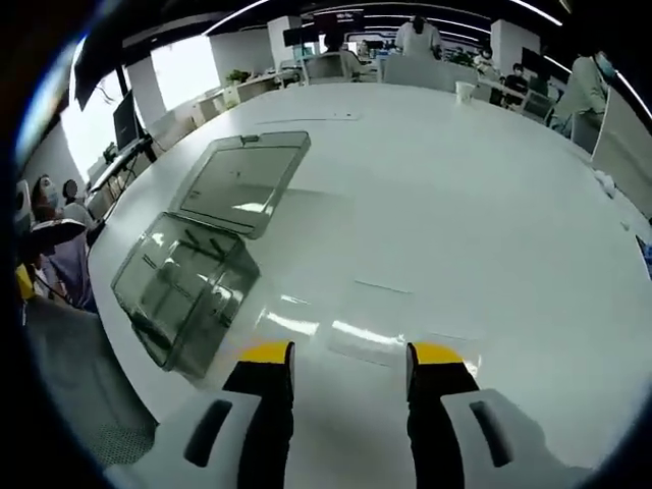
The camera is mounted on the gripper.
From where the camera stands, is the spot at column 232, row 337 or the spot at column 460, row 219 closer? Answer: The spot at column 232, row 337.
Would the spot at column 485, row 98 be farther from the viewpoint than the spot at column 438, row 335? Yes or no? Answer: Yes.
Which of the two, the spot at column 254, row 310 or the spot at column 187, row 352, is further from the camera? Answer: The spot at column 254, row 310.
